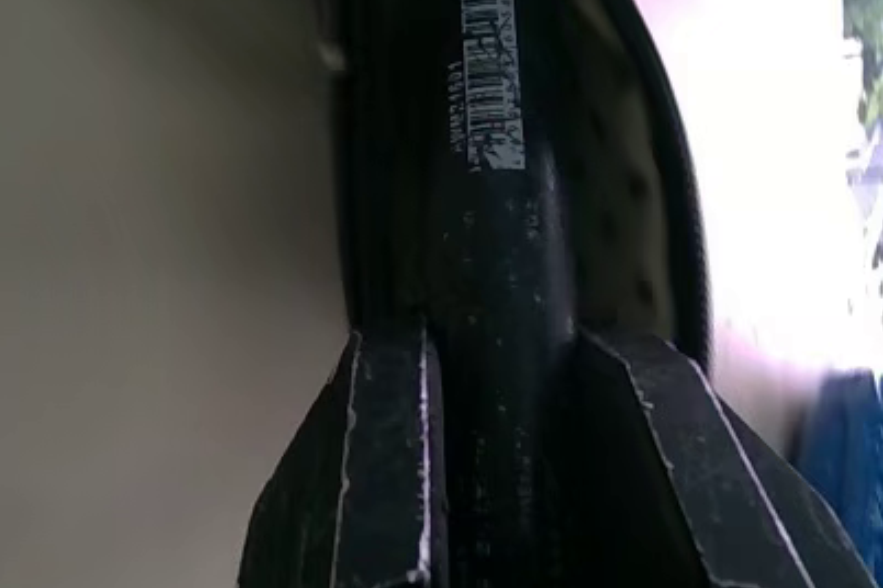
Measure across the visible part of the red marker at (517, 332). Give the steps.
Physical size ≈ 1.5 cm
Edge pixels: (435, 337), (573, 329)
Size in the image = √((573 - 435)² + (337 - 329)²) = 138 px
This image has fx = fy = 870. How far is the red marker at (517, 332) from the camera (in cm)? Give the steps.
Distance from the camera = focal length · physical size / size in the image = 870 · 1.5 / 138 = 9.5 cm
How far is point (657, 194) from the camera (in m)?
0.112
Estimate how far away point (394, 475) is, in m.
0.064
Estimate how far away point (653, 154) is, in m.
0.112
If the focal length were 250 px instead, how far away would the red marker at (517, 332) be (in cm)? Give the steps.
Distance from the camera = focal length · physical size / size in the image = 250 · 1.5 / 138 = 2.7 cm
